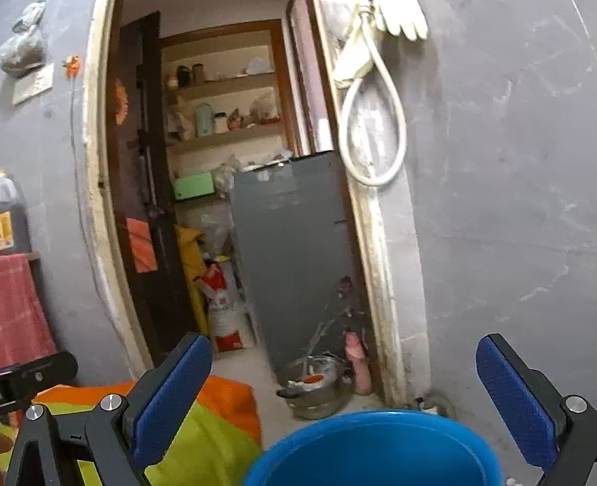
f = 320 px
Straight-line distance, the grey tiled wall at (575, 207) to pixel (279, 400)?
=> 113 cm
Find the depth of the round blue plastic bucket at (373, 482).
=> 36 cm
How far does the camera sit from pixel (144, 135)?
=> 147 cm
